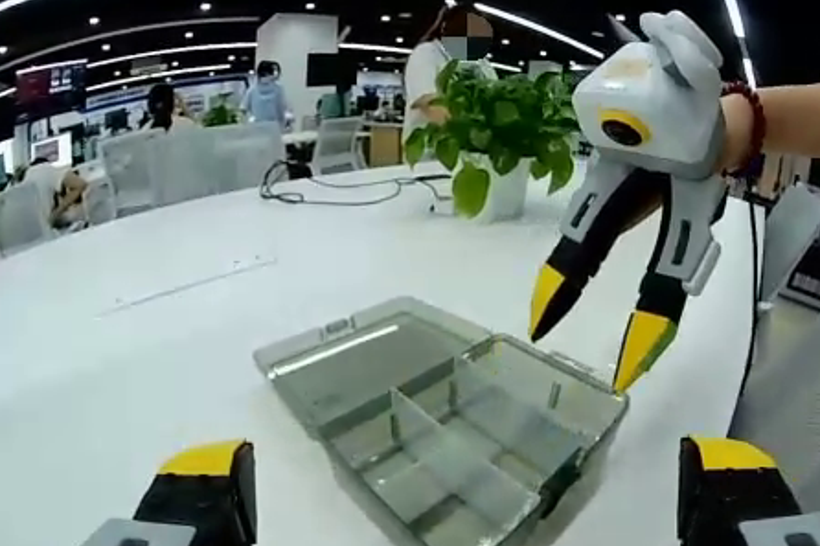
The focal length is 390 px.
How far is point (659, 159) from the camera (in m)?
0.18
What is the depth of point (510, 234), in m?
0.68
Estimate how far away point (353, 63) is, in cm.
350.5
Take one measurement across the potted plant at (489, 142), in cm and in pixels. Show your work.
Physical size ~ 29.8 cm
Edge pixels: (412, 133), (571, 152)
Size in the image = sqrt((571 - 412)**2 + (152 - 133)**2) = 160 px
